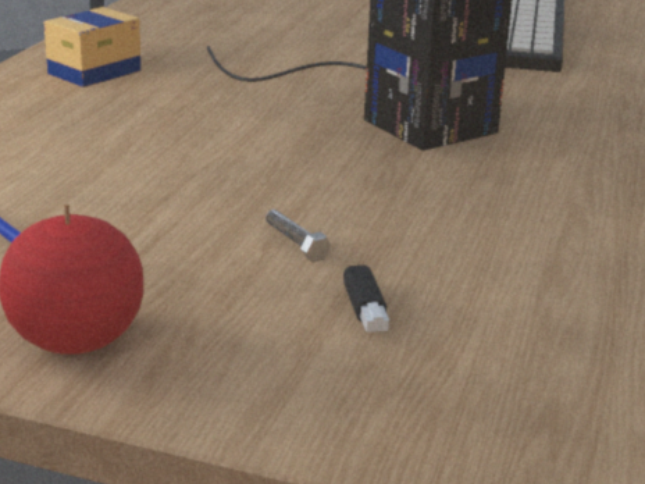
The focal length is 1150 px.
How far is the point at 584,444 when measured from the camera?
526mm

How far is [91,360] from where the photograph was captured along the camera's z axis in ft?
1.869

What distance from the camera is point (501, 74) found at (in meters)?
0.848

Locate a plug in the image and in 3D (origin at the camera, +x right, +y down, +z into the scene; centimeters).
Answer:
(366, 298), at (2.3, 3.0, 60.9)

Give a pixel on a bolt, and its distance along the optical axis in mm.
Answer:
(299, 235), 680 mm

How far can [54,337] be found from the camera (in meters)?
0.545

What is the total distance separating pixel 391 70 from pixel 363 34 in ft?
0.880

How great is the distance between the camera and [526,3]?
1153 mm

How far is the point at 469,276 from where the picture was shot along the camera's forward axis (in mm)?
666

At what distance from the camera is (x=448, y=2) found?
0.792 meters

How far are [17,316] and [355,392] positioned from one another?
0.167 m

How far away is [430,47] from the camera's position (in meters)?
0.800

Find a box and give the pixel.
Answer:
(92, 46)

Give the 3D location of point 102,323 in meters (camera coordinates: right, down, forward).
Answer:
(-0.106, 0.039, 0.547)

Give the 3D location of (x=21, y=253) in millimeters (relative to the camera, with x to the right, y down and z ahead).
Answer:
(-145, 6, 545)
